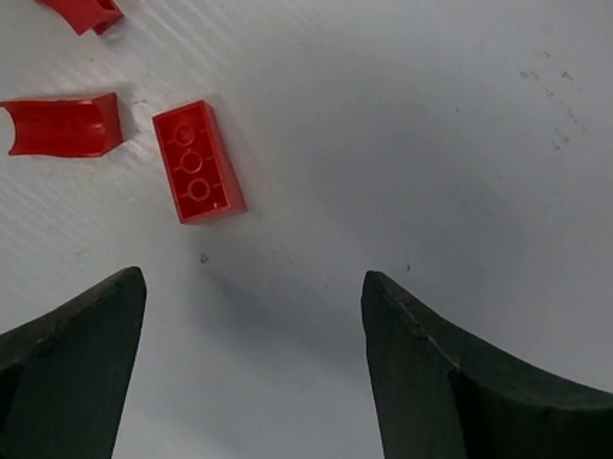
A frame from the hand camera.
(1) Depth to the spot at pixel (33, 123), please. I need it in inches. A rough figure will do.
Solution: approximately 6 inches
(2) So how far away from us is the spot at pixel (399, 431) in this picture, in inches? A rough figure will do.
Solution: approximately 4 inches
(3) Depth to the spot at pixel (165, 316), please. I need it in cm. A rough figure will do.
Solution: approximately 18 centimetres
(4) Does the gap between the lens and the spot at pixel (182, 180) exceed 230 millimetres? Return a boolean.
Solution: false
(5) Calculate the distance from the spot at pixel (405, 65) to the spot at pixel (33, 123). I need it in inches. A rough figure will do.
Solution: approximately 4 inches
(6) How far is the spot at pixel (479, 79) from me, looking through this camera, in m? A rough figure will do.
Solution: approximately 0.16 metres
